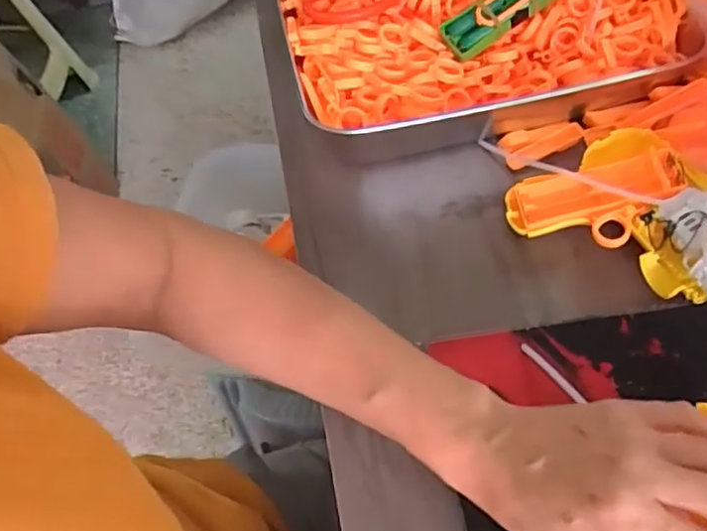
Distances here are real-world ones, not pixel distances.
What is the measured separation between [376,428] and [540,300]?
0.499 ft

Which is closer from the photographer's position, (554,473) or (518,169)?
(554,473)

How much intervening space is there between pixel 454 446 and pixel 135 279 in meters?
0.173

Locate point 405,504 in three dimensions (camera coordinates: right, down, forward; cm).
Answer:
(2.8, 12.8, 32.6)

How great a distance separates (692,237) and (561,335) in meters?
0.102

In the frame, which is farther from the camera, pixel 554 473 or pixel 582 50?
pixel 582 50

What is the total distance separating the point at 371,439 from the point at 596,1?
0.382 meters

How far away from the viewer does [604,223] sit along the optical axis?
1.284ft

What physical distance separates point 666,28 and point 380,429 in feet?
1.218

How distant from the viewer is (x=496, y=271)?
0.417m

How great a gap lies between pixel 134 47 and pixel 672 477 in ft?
6.299

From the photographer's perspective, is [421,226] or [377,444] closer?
[377,444]

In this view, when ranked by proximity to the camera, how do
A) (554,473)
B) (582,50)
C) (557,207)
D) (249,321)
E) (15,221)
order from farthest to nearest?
(582,50), (557,207), (249,321), (554,473), (15,221)

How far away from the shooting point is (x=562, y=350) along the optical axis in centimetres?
36.7

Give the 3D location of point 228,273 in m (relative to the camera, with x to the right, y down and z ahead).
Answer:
(-0.062, 0.004, 0.323)

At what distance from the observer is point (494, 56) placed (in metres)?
0.465

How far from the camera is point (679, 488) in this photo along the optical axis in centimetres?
24.5

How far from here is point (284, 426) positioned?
69.9cm

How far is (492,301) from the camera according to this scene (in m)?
0.416

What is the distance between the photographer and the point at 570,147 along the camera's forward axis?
0.451m

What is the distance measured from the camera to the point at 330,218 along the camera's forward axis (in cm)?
45.9

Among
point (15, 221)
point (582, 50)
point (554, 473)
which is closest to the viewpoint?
point (15, 221)

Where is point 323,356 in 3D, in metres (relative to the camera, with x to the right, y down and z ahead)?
(-0.014, 0.046, 0.315)
